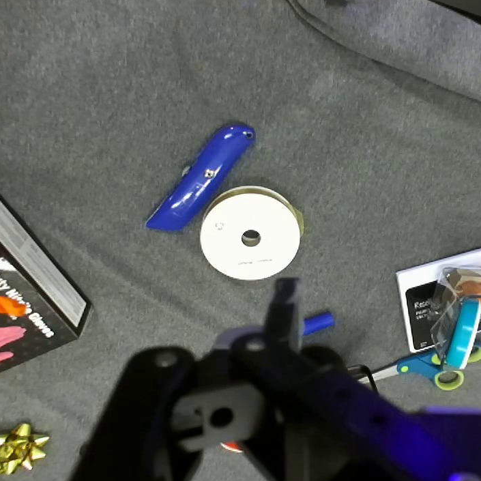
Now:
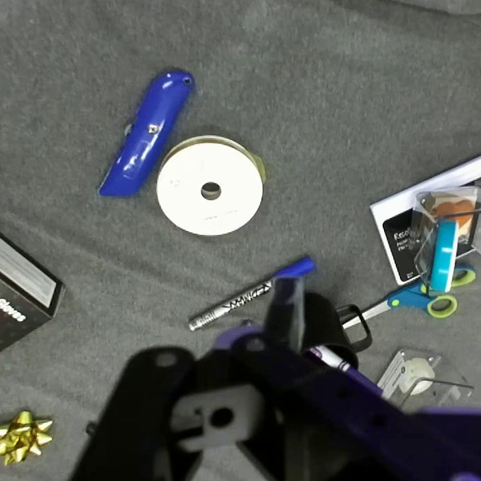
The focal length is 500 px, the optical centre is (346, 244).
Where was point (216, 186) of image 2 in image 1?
[256, 234]
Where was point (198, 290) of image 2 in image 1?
[218, 329]
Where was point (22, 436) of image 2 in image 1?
[17, 448]
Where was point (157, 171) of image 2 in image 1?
[204, 212]
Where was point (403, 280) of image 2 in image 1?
[416, 348]
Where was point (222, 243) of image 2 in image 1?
[249, 287]
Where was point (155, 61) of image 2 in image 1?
[223, 113]
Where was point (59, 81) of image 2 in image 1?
[132, 119]
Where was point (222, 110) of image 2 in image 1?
[275, 165]
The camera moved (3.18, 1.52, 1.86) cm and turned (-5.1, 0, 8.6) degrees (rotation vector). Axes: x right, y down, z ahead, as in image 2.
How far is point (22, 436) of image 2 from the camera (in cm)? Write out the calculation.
In image 1: (17, 448)
Lens distortion: small
With the camera's turn undone = (17, 448) rotated by (5.1, 0, -8.6) degrees = (58, 442)
Disparity in x = 58 - 22 = 36 px
Pixels from centre = 58 - 346 = -288 px
Depth = (focal length * move right - pixels from centre * move ahead) / disparity = (500 * 3.18 - (-288) * 1.86) / 36 = (1590 - (-535.68)) / 36 = 2125.68 / 36 = 59.0 cm
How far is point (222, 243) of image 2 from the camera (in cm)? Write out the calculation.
In image 1: (249, 287)
Lens distortion: small
With the camera's turn undone = (249, 287) rotated by (5.1, 0, -8.6) degrees = (254, 256)
Disparity in x = 254 - 222 = 32 px
Pixels from centre = 254 - 346 = -92 px
Depth = (focal length * move right - pixels from centre * move ahead) / disparity = (500 * 3.18 - (-92) * 1.86) / 32 = (1590 - (-171.12)) / 32 = 1761.12 / 32 = 55.0 cm
